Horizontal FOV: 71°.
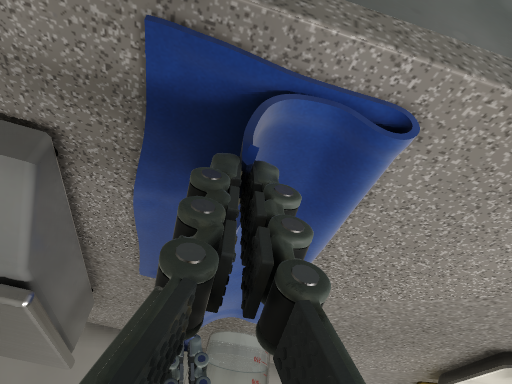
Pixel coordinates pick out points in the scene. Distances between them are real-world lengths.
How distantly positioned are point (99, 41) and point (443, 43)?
0.19 metres

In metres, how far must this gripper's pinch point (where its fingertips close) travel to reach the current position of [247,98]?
0.09

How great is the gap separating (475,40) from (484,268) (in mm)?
206

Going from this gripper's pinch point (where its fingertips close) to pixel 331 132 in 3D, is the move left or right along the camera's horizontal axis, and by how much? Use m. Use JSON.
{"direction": "right", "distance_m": 0.052}

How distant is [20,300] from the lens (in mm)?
262

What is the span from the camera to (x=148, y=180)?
28.8 centimetres

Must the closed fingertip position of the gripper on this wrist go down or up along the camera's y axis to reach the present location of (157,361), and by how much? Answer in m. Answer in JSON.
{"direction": "down", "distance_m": 0.029}

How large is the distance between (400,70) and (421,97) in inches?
0.88

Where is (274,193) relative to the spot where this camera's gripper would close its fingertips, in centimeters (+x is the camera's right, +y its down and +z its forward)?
(1.3, -0.2, -1.6)

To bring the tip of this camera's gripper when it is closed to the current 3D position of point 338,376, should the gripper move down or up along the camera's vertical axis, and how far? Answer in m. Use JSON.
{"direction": "down", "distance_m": 0.034}

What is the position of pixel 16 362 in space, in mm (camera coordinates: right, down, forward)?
(-383, 273, 577)

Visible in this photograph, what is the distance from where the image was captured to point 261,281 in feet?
0.33

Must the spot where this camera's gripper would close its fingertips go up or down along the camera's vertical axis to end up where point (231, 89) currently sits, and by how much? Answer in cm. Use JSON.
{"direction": "up", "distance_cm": 6.3}

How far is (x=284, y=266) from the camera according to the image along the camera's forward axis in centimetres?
9.6

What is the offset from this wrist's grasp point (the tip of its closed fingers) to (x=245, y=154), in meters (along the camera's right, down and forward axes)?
(0.002, -0.018, 0.004)

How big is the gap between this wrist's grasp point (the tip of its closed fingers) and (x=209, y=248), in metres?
0.06

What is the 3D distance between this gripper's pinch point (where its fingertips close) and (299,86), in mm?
86

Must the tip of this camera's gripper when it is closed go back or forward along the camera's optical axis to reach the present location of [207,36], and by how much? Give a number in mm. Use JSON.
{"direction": "forward", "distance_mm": 40}

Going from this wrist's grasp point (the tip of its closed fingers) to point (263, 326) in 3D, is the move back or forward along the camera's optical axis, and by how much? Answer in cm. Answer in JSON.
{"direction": "back", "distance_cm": 5.1}

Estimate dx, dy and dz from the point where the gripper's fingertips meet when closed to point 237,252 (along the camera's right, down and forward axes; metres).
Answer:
(-0.011, 0.054, 0.188)
